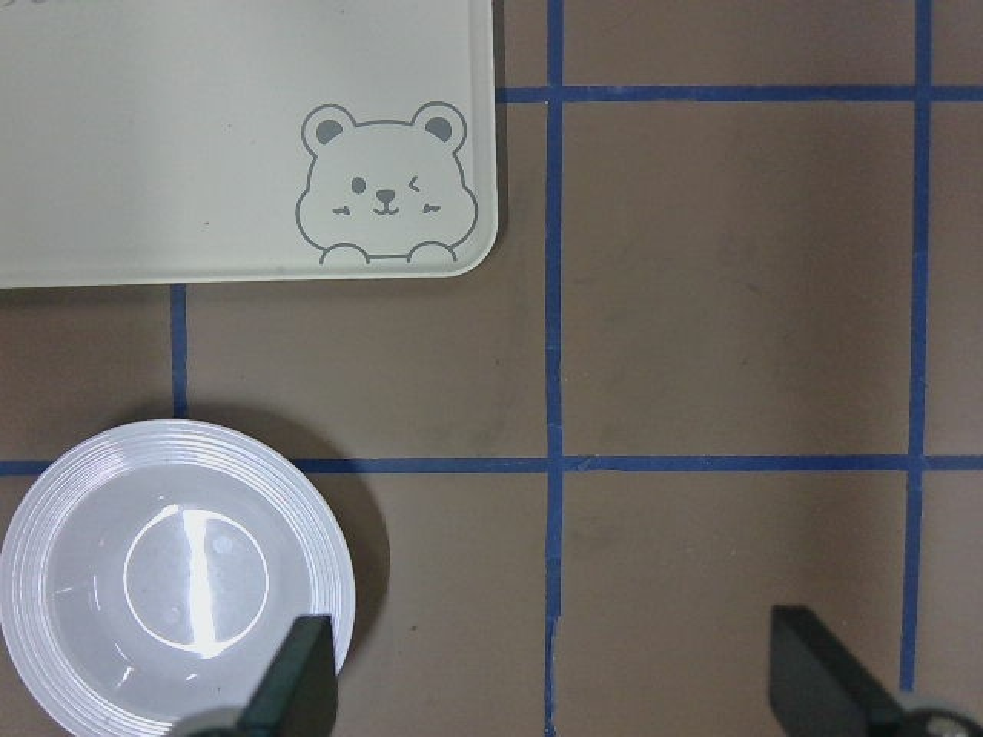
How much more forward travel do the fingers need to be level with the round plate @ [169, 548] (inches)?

11.7 in

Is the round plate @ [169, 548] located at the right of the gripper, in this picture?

No

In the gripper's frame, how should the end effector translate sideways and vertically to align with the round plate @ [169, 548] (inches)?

Left: 8.9 in; down: 3.7 in

